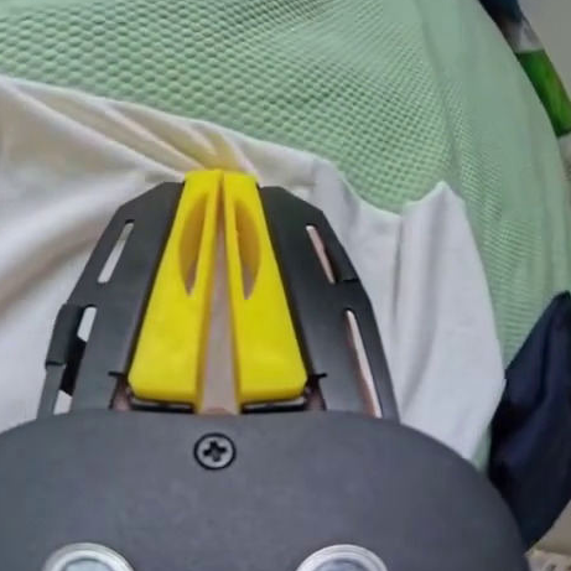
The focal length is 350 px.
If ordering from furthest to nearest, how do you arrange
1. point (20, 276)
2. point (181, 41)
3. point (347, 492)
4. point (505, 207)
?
point (505, 207) → point (181, 41) → point (20, 276) → point (347, 492)

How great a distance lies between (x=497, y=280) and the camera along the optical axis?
305 millimetres

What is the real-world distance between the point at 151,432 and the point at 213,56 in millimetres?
189

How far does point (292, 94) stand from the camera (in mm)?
191

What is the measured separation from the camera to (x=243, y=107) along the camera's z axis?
6.69 inches

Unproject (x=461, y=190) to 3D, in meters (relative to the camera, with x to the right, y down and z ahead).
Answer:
(0.160, -0.076, 0.284)

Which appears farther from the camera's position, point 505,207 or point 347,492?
point 505,207

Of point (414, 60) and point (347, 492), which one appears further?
point (414, 60)

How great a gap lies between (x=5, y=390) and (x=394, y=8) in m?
0.445

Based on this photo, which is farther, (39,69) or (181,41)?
(181,41)

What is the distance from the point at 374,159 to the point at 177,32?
15.1 cm

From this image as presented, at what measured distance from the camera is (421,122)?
10.24 inches

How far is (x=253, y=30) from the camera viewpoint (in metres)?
0.180

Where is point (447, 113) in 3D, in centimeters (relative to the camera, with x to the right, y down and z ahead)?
(16.6, -15.6, 29.4)

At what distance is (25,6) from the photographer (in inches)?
4.14

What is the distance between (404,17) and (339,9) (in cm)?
10.7

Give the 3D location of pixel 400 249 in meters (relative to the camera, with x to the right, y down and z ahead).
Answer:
(0.072, -0.020, 0.213)

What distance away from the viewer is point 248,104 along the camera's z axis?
17.2 centimetres

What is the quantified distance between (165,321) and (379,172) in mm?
192

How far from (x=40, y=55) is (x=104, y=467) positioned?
0.580 ft

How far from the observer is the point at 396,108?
0.805 ft

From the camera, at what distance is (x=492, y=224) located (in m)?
0.314

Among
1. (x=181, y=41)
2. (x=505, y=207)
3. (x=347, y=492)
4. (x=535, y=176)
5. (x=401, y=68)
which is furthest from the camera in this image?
(x=535, y=176)
